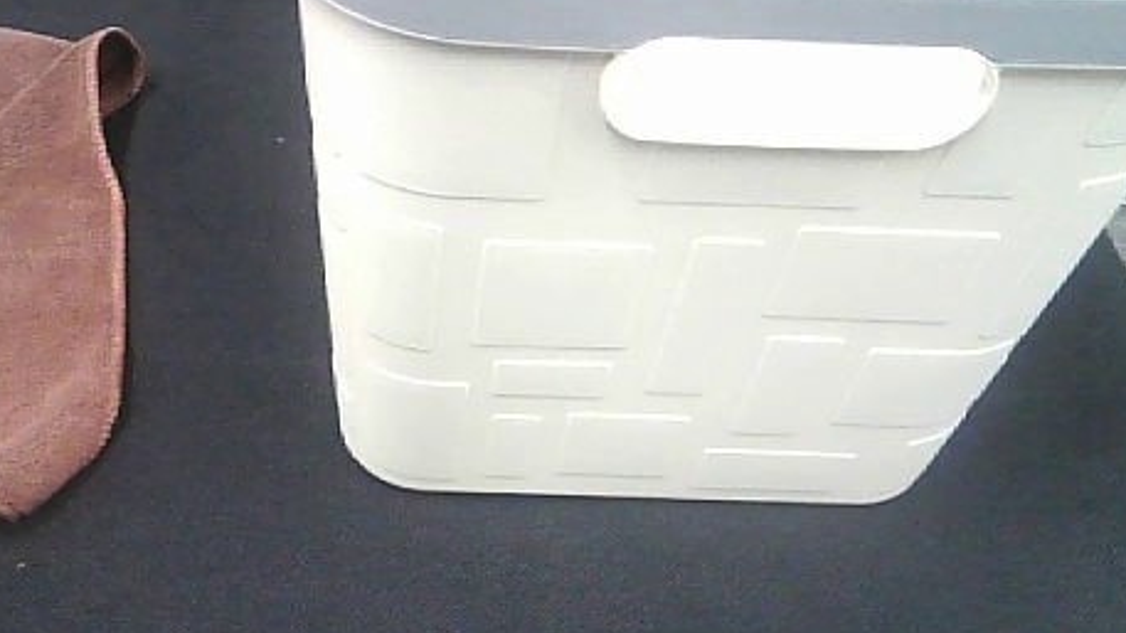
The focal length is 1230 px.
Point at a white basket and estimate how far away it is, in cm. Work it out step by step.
Pixel: (703, 257)
Edges: (319, 219), (1109, 219)
Span in the image = 1109 - 319 = 790 px
Actual span ≈ 21.3 cm
Distance from the camera = focal length × actual span / span in the image = 1230 × 21.3 / 790 = 33.2 cm
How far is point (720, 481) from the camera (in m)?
0.434
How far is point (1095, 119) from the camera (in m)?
0.296
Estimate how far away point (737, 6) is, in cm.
26.4
